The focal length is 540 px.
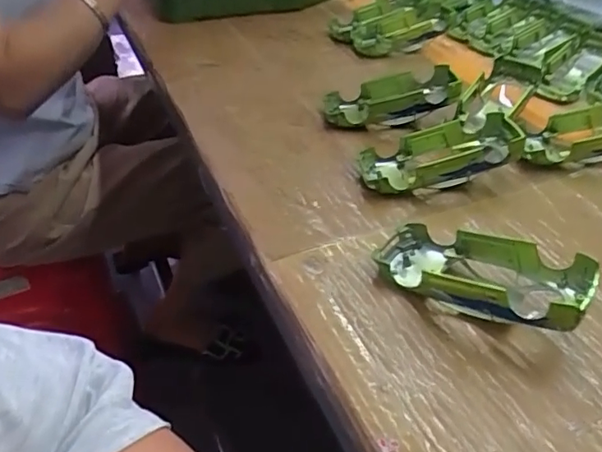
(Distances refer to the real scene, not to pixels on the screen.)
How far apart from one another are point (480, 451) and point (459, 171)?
8.98 inches

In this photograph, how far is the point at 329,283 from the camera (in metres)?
0.35

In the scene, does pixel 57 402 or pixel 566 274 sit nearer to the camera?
pixel 57 402

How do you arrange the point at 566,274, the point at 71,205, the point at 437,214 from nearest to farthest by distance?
the point at 566,274
the point at 437,214
the point at 71,205

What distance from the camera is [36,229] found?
0.77 m

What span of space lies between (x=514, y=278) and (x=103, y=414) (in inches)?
9.77

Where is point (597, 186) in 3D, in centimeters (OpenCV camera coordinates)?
(25.8, -3.4, 45.4)

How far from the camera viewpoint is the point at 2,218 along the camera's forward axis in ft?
2.46

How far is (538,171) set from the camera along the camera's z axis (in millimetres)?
467

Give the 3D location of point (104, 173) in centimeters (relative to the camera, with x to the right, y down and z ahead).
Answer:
(-30.4, -8.1, 86.4)

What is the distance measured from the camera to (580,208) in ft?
1.41

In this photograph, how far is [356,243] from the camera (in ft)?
1.27

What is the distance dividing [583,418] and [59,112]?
747 millimetres

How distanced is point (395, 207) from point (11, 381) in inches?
11.45

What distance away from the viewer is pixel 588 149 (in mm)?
457

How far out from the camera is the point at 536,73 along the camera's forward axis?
557mm

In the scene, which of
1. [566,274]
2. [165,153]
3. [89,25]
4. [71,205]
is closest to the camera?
[566,274]

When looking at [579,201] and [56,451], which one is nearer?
[56,451]

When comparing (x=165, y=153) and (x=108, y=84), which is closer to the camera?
(x=165, y=153)

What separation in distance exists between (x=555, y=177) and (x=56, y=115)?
2.126 feet

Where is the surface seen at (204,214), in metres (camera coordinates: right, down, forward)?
(-0.151, -0.019, 0.870)

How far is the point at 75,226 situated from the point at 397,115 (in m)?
0.50

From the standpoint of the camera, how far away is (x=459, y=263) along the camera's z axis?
1.185 feet
